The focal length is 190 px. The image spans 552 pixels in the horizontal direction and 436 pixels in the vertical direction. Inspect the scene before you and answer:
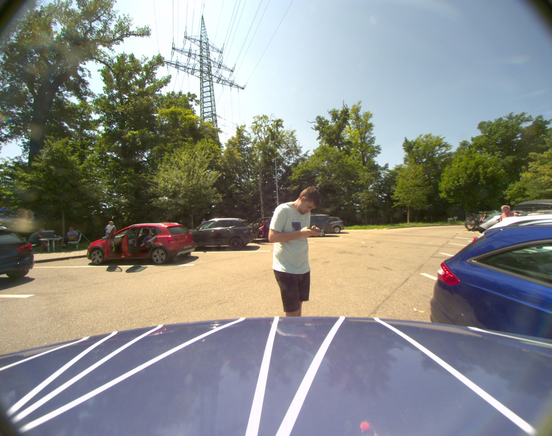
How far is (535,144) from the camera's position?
4439cm

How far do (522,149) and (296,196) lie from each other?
5775cm

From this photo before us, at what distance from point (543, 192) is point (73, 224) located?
37.6 metres

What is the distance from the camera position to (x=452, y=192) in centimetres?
2503

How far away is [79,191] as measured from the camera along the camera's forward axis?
12013 millimetres

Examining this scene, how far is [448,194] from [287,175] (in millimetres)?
21786

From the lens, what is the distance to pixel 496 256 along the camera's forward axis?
152 cm

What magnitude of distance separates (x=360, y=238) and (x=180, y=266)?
11714 mm

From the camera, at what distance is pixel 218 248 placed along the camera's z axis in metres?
9.62

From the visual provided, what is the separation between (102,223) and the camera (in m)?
19.5

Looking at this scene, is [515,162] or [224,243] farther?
[515,162]

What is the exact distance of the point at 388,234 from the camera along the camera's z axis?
16.3 m

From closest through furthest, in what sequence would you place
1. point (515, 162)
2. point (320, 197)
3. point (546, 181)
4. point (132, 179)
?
1. point (546, 181)
2. point (132, 179)
3. point (320, 197)
4. point (515, 162)

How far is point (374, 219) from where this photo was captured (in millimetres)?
33627

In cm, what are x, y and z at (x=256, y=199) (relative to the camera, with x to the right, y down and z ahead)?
(-288, -294, 2730)

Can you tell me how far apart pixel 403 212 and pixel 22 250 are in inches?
1756

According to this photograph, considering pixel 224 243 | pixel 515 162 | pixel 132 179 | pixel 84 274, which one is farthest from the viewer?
pixel 515 162

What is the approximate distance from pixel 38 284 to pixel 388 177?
138 ft

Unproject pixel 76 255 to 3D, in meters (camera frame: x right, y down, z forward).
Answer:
(-9.84, 1.73, 9.53)

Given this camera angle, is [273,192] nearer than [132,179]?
No

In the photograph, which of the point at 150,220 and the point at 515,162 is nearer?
the point at 150,220

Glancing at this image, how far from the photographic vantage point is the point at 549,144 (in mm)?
13920

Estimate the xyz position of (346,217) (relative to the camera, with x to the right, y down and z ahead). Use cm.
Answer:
(1180, -50, 3275)
